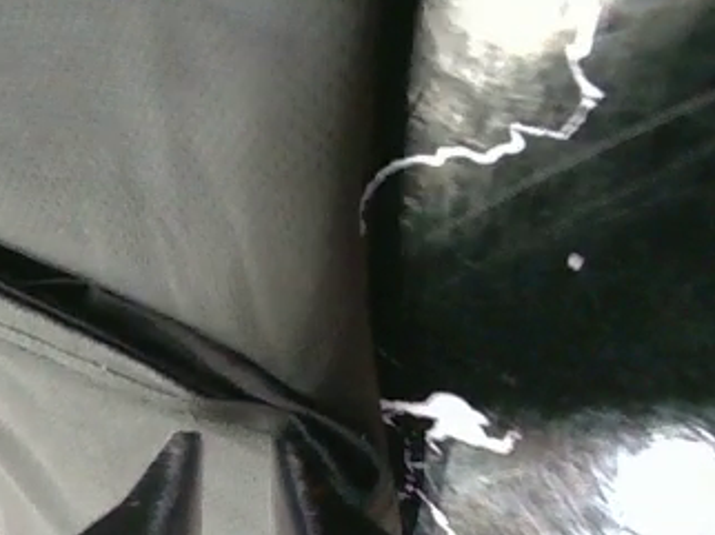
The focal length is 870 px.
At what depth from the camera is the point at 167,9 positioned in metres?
0.09

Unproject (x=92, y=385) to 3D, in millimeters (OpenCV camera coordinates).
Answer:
(-53, 23, 167)

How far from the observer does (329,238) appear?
0.342 ft

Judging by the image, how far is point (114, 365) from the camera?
152 millimetres

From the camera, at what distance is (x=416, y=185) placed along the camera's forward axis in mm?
96

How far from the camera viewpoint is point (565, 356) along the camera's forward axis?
0.10 metres

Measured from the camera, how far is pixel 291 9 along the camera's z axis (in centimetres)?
8.5

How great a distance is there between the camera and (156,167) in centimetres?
11.1

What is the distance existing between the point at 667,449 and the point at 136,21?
0.250 feet

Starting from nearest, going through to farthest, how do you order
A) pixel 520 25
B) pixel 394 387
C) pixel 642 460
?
pixel 520 25 < pixel 642 460 < pixel 394 387

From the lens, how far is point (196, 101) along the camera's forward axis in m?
0.10

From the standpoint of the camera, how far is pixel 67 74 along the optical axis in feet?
0.36

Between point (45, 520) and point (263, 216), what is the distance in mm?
206

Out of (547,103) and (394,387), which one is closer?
(547,103)

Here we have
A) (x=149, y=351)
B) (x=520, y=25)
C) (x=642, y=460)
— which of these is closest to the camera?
(x=520, y=25)

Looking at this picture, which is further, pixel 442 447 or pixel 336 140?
pixel 442 447

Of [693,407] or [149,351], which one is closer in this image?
[693,407]

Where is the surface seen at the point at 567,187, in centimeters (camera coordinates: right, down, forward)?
(1.9, -0.7, 8.5)

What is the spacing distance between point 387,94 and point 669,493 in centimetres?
5.7

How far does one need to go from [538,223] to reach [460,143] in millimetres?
11

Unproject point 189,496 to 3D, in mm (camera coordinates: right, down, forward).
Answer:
(-22, 31, 113)

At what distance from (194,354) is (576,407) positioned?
6.1 centimetres

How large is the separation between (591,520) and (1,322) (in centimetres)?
11.9
